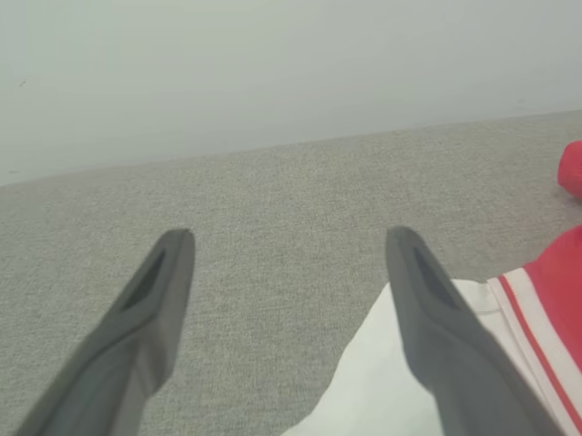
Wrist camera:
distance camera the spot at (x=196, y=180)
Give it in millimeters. Approx. 383 millimeters
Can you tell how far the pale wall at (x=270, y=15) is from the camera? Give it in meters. Approx. 0.512 meters
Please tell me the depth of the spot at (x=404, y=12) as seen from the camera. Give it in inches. Approx. 20.0 inches
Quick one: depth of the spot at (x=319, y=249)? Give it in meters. Approx. 0.279 meters
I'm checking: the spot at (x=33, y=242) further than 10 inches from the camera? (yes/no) Yes
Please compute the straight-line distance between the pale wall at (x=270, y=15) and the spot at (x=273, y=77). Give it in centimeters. Approx. 6.8 centimeters
